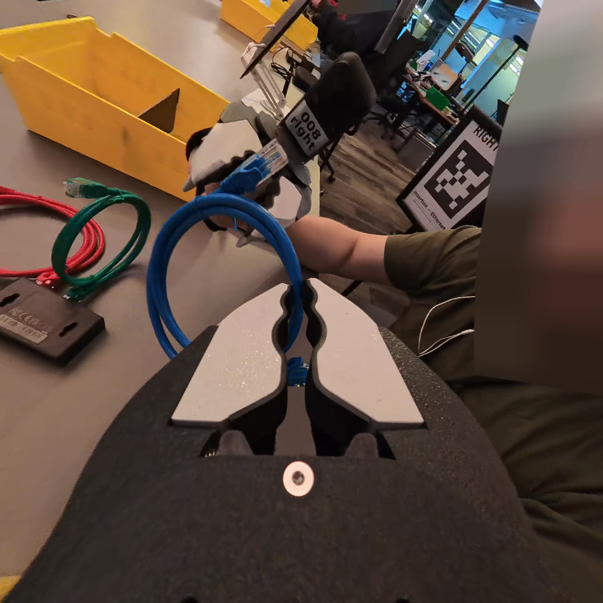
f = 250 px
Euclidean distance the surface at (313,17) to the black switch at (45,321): 255.4 centimetres
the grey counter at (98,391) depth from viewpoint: 24.8 centimetres
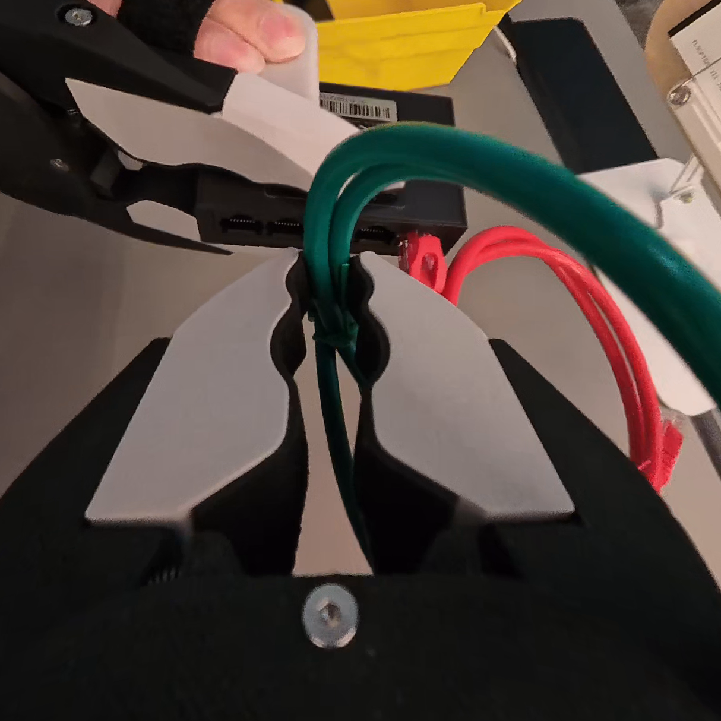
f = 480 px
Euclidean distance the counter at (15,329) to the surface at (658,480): 35.4 centimetres
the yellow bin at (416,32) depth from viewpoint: 32.5 centimetres
